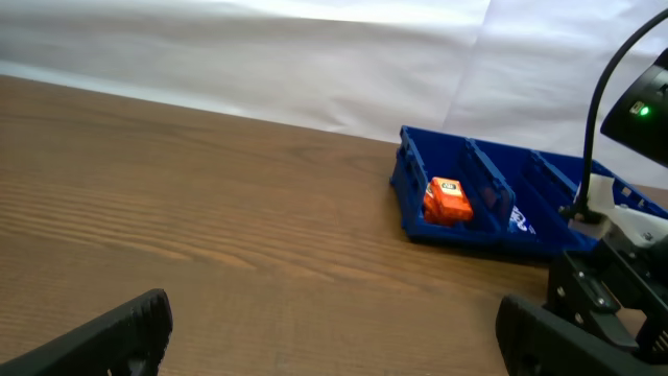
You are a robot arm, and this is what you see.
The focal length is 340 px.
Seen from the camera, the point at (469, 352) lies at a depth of 28.1 cm.
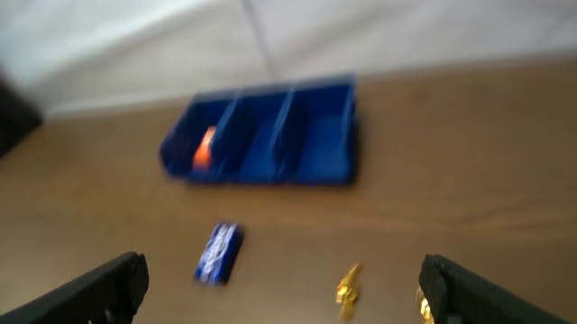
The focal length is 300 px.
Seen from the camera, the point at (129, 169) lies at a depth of 59.1 cm.
